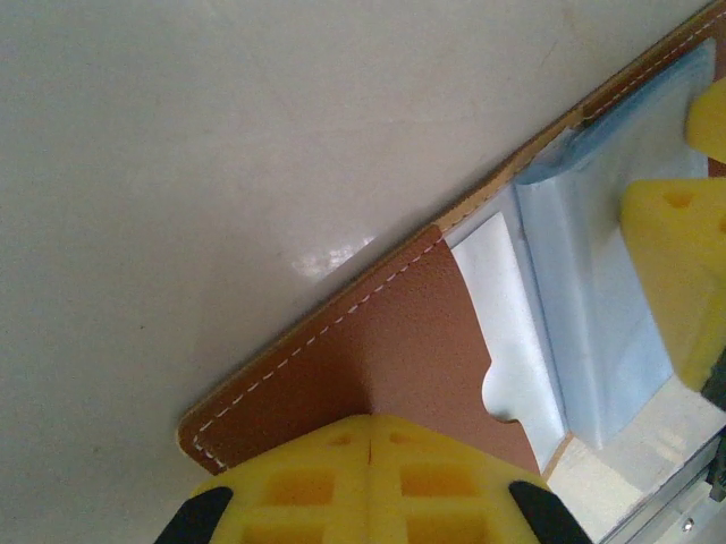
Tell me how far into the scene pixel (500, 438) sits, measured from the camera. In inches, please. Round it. 5 in
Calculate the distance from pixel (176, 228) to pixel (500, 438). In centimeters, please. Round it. 10 cm
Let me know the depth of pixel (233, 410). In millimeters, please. 76 mm
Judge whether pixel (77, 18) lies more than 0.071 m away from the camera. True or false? False
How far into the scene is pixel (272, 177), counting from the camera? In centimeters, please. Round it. 7 cm
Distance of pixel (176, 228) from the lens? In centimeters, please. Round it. 6 cm
